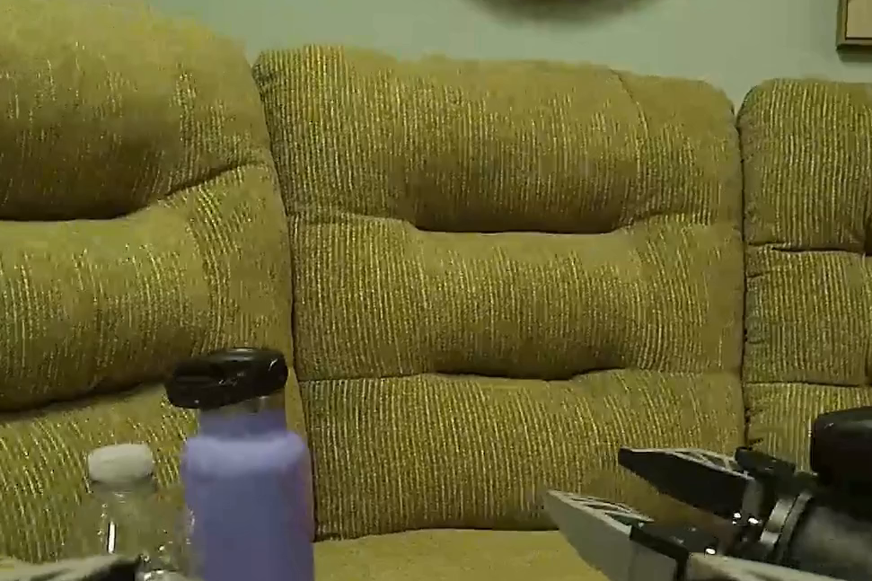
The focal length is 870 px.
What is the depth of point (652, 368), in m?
1.227
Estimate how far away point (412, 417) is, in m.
1.125
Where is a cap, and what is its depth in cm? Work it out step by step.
Position in the image: (221, 376)
Edges: (166, 391), (287, 363)
Span in the image = √((287 - 166)² + (391 - 363)²) = 124 px
Physical span ≈ 6.7 cm
Distance from the camera = focal length · physical span / span in the image = 870 · 6.7 / 124 = 47.0 cm
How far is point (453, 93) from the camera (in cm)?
122.6
